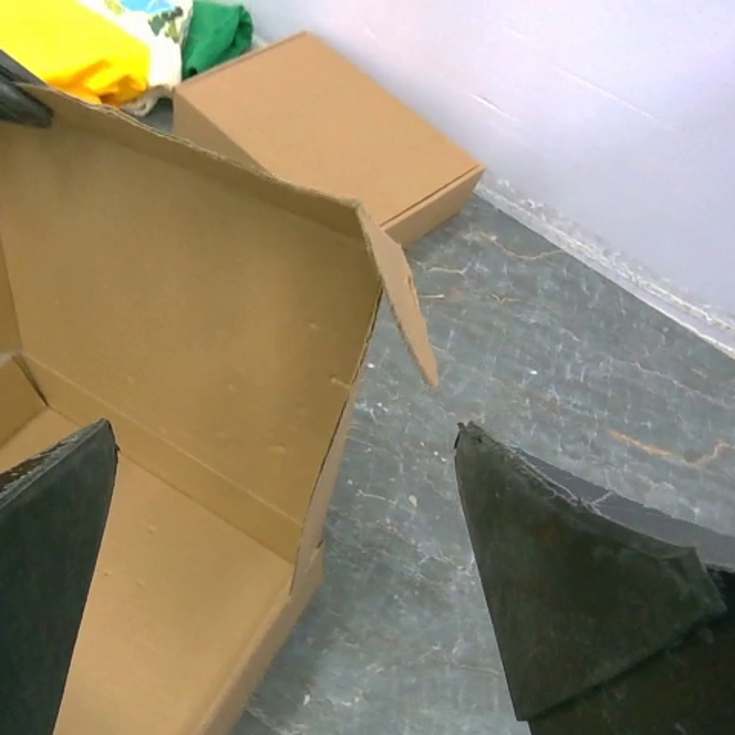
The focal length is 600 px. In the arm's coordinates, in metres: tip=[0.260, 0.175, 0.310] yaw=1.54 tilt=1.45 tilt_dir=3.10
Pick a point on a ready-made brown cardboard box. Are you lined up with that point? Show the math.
Ready-made brown cardboard box: at (184, 297)
Where the gripper would land if lowered straight down: (233, 625)
Error right in the image: about -0.038 m
Error up in the image: about 0.115 m
Image right, in the arm's axes = (cos(yaw), sin(yaw)) = (cos(1.54), sin(1.54)) = (0.031, 1.000)
Image up, in the arm's axes = (-sin(yaw), cos(yaw)) = (-1.000, 0.031)
Move = error right * image right + error up * image up = -0.038 * (0.031, 1.000) + 0.115 * (-1.000, 0.031) = (-0.116, -0.034) m
Goal = tip + move = (0.260, 0.175) + (-0.116, -0.034) = (0.144, 0.141) m
Length of the move = sqrt((-0.116)^2 + (-0.034)^2) = 0.121 m
Lined up (within 0.02 m)? 0.121 >= 0.02, so no
